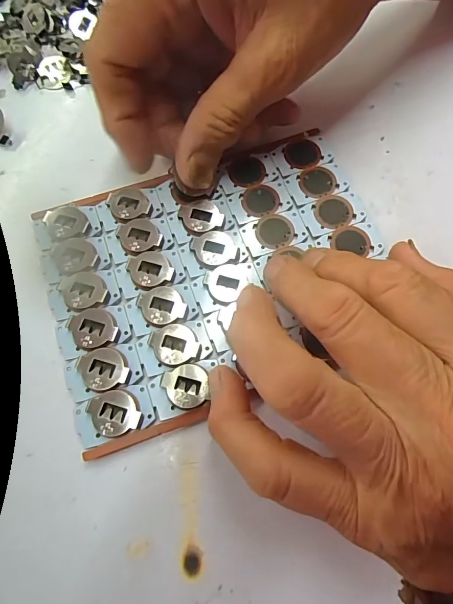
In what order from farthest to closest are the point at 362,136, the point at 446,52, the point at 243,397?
the point at 446,52 → the point at 362,136 → the point at 243,397

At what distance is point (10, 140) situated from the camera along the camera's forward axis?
203 mm

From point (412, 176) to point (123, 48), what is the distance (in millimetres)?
144

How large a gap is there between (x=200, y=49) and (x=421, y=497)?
18.6 cm

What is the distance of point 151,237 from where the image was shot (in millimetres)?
177

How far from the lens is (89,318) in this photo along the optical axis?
0.162m

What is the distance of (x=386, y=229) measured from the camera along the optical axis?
18.4 cm

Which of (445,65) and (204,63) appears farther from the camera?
(445,65)

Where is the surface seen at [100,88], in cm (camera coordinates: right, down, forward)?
(-5.0, -8.4, 15.2)

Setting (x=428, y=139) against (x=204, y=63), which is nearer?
(x=204, y=63)

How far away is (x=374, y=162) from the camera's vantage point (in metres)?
0.197

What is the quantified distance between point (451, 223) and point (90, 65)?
172mm

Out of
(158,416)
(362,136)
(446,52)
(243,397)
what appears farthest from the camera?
(446,52)

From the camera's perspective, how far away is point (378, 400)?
0.366 ft

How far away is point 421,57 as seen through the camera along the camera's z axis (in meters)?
0.222

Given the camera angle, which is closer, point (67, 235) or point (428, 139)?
point (67, 235)

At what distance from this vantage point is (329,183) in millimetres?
190

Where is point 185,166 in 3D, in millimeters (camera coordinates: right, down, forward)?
(-18, -60, 171)

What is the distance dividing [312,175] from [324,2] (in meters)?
0.070

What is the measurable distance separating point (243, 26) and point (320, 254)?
9.3 cm

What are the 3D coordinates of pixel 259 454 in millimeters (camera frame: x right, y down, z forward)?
(10, 45, 115)

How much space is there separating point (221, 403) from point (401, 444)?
0.055 m

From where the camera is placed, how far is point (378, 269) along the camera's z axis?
0.132 m
